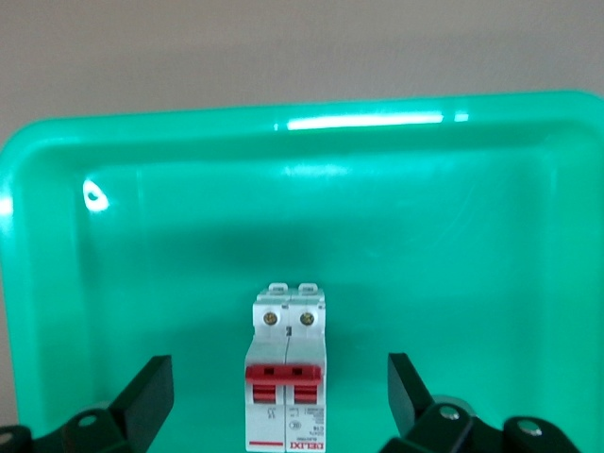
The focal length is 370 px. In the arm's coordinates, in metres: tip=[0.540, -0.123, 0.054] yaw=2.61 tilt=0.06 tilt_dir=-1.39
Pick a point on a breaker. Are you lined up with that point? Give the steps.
Breaker: at (286, 359)
Going straight down, the gripper lands at: (280, 360)
Gap right in the picture ≈ 0.003 m
Gap up in the picture ≈ 0.002 m
Picture right, in the arm's axes = (cos(yaw), sin(yaw)) = (cos(2.61), sin(2.61)) = (-0.862, 0.507)
Picture up, in the arm's axes = (-sin(yaw), cos(yaw)) = (-0.507, -0.862)
Move = gap right × picture right + gap up × picture up = 0.003 × (-0.862, 0.507) + 0.002 × (-0.507, -0.862) = (-0.004, 0.000) m
New position = tip + move = (0.540, -0.123) + (-0.004, 0.000) = (0.536, -0.123) m
Distance to move = √((-0.004)² + 0.000²) = 0.004 m
Lined up (within 0.02 m)? 0.004 < 0.02, so yes
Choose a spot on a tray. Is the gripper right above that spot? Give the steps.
Tray: at (444, 219)
Going straight down, the gripper lands at: (280, 360)
Gap right in the picture ≈ 0.091 m
Gap up in the picture ≈ 0.060 m
Picture right, in the arm's axes = (cos(yaw), sin(yaw)) = (cos(2.61), sin(2.61)) = (-0.862, 0.507)
Picture up, in the arm's axes = (-sin(yaw), cos(yaw)) = (-0.507, -0.862)
Move = gap right × picture right + gap up × picture up = 0.091 × (-0.862, 0.507) + 0.060 × (-0.507, -0.862) = (-0.109, -0.006) m
New position = tip + move = (0.540, -0.123) + (-0.109, -0.006) = (0.431, -0.129) m
Distance to move = √((-0.109)² + (-0.006)²) = 0.109 m
Lined up (within 0.02 m)? 0.109 ≥ 0.02, so no
